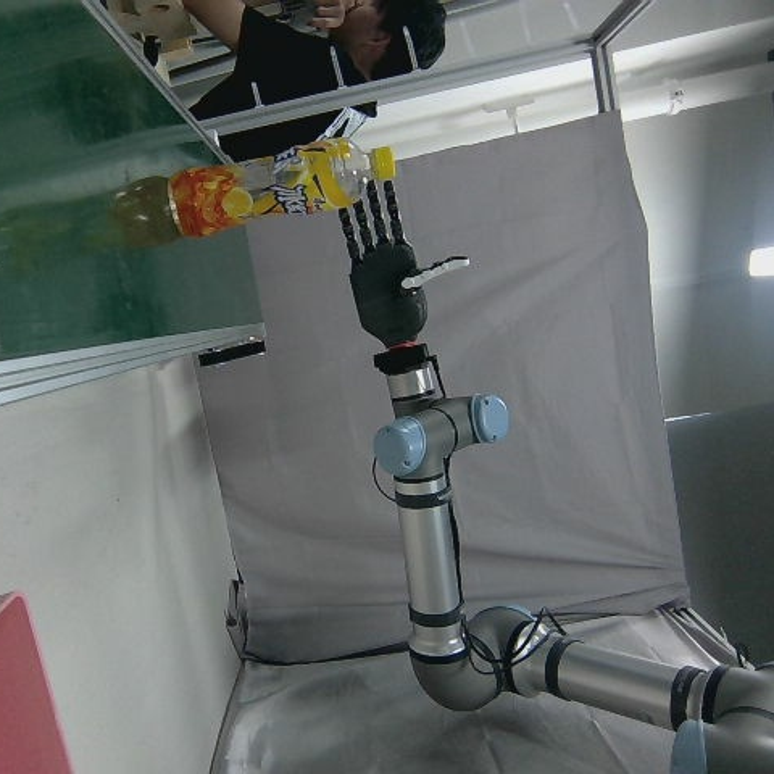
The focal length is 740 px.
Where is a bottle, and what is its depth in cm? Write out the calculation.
Location: (321, 176)
Opposite edges: (248, 161), (259, 217)
Size in pixels = √((259 − 248)² + (217 − 161)²) = 57 px
True size ≈ 5.5 cm
Distance = focal length × true size / size in pixels = 740 × 5.5 / 57 = 71.4 cm
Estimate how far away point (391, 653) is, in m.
1.532
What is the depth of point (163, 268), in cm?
64.6
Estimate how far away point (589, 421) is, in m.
1.507
